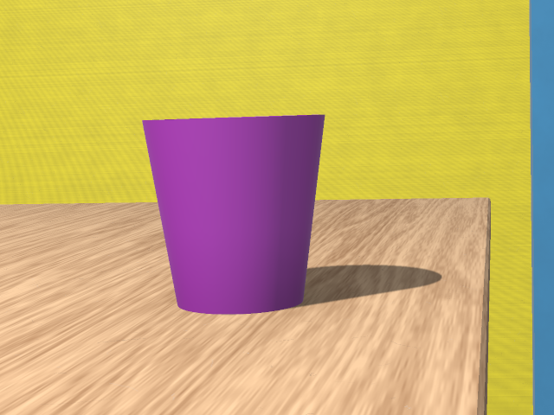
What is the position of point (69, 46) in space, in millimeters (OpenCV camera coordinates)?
(-617, -481, 3036)

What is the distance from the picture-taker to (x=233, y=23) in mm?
2983

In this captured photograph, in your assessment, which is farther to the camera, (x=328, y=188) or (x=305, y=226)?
(x=328, y=188)

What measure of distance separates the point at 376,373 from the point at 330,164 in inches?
104.50

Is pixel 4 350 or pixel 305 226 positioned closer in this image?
pixel 4 350

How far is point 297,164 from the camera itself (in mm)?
458

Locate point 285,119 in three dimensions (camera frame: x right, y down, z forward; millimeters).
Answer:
(4, -39, 448)

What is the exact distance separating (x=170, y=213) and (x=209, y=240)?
0.080 feet

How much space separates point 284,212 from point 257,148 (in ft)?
0.108

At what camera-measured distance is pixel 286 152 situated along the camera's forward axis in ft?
1.484

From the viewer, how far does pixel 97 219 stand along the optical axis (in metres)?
0.922

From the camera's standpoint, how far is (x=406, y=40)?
2.940 meters

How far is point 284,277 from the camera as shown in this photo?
46.6 cm

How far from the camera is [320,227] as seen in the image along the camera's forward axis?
0.796m

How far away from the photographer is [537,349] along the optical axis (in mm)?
1461

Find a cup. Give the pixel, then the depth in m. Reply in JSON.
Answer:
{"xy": [236, 207], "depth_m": 0.450}

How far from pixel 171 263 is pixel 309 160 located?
81 millimetres

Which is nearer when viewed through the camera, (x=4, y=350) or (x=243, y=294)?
(x=4, y=350)
